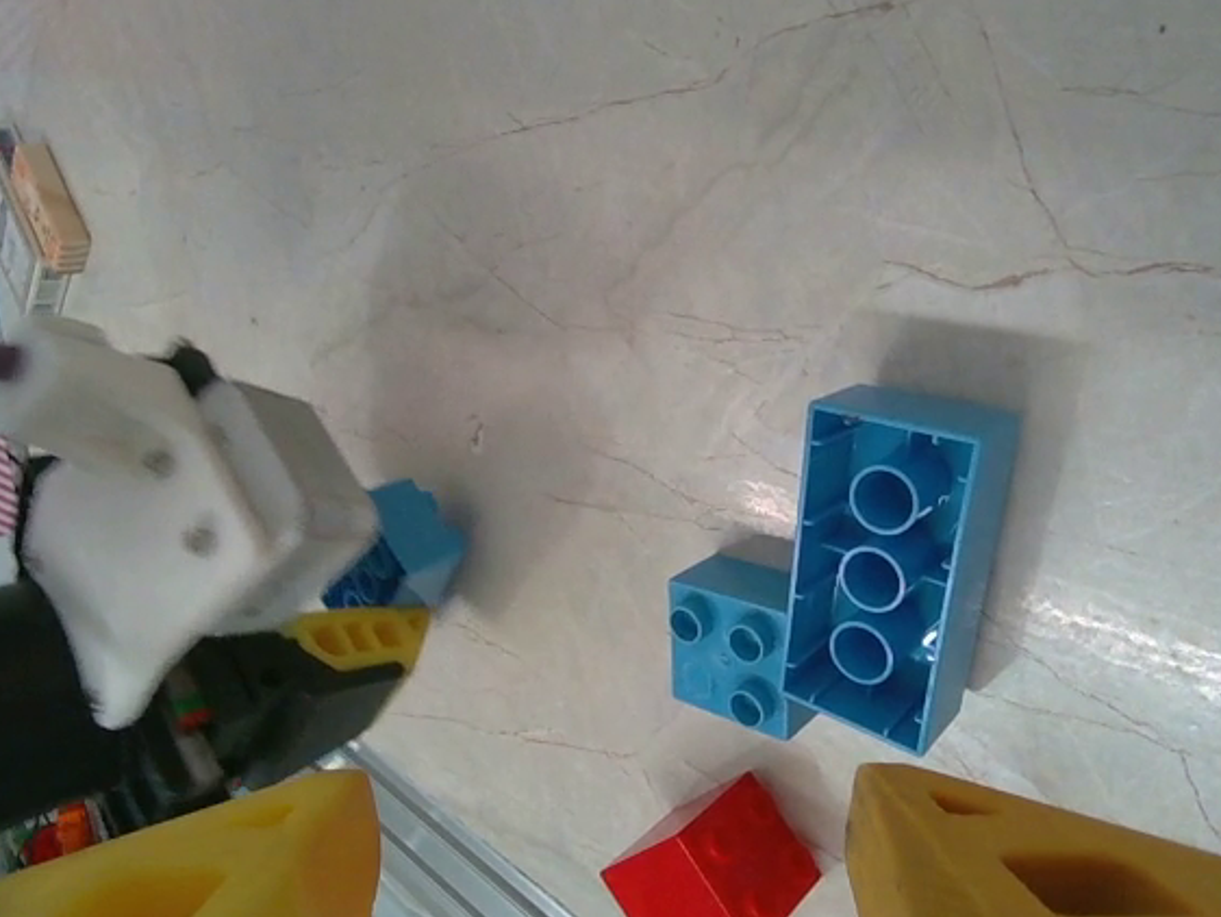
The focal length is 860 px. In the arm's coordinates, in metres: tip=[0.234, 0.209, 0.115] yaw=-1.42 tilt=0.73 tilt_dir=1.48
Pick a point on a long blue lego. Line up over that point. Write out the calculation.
Long blue lego: pixel (889, 568)
Going straight down, the gripper lands at: (920, 579)
Error right in the image: about -0.006 m
Error up in the image: about -0.001 m
Image right, in the arm's axes = (cos(yaw), sin(yaw)) = (cos(-1.42), sin(-1.42)) = (0.150, -0.989)
Image up, in the arm's axes = (-sin(yaw), cos(yaw)) = (0.989, 0.150)
Move = error right * image right + error up * image up = -0.006 * (0.150, -0.989) + (-0.001) * (0.989, 0.150) = (-0.002, 0.006) m
Goal = tip + move = (0.234, 0.209) + (-0.002, 0.006) = (0.232, 0.215) m
Distance to move = sqrt((-0.002)^2 + 0.006^2) = 0.006 m
Lined up before the move (within 0.02 m)? 0.006 < 0.02, so yes
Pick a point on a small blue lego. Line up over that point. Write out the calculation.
Small blue lego: pixel (733, 639)
Going straight down, the gripper lands at: (920, 579)
Error right in the image: about -0.038 m
Error up in the image: about -0.025 m
Image right, in the arm's axes = (cos(yaw), sin(yaw)) = (cos(-1.42), sin(-1.42)) = (0.150, -0.989)
Image up, in the arm's axes = (-sin(yaw), cos(yaw)) = (0.989, 0.150)
Move = error right * image right + error up * image up = -0.038 * (0.150, -0.989) + (-0.025) * (0.989, 0.150) = (-0.030, 0.034) m
Goal = tip + move = (0.234, 0.209) + (-0.030, 0.034) = (0.204, 0.243) m
Distance to move = sqrt((-0.030)^2 + 0.034^2) = 0.045 m
Lined up before the move (within 0.02 m)? 0.045 >= 0.02, so no
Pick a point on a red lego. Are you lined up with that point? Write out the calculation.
Red lego: pixel (711, 872)
Going straight down, the gripper lands at: (920, 579)
Error right in the image: about -0.039 m
Error up in the image: about -0.084 m
Image right, in the arm's axes = (cos(yaw), sin(yaw)) = (cos(-1.42), sin(-1.42)) = (0.150, -0.989)
Image up, in the arm's axes = (-sin(yaw), cos(yaw)) = (0.989, 0.150)
Move = error right * image right + error up * image up = -0.039 * (0.150, -0.989) + (-0.084) * (0.989, 0.150) = (-0.089, 0.026) m
Goal = tip + move = (0.234, 0.209) + (-0.089, 0.026) = (0.145, 0.235) m
Distance to move = sqrt((-0.089)^2 + 0.026^2) = 0.093 m
Lined up (within 0.02 m)? 0.093 >= 0.02, so no
